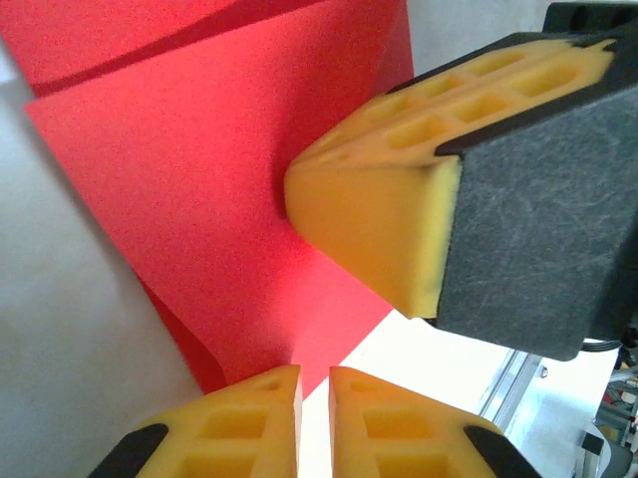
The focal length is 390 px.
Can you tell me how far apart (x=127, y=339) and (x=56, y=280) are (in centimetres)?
1.7

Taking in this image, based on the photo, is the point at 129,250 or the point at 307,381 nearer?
the point at 129,250

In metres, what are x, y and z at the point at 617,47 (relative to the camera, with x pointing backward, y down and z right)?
(-0.066, -0.033, 0.052)

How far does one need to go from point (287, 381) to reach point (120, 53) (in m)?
0.067

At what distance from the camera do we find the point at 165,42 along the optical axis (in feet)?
0.217

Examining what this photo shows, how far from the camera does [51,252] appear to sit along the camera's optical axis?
62 mm

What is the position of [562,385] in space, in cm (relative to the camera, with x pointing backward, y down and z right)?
(-40.2, 14.9, 25.9)

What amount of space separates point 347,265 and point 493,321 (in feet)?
0.100

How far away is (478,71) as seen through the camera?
0.088 metres

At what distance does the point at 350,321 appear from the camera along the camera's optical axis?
0.119 m

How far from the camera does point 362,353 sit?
13.1 cm

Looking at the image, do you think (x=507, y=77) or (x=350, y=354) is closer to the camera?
(x=507, y=77)

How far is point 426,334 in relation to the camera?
161 millimetres

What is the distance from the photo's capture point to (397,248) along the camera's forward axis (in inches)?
2.78

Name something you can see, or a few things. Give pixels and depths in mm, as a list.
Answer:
- paper (219, 179): 78 mm

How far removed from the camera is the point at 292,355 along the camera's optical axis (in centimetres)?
10.4

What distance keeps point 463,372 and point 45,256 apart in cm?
19.3

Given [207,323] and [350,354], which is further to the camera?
[350,354]
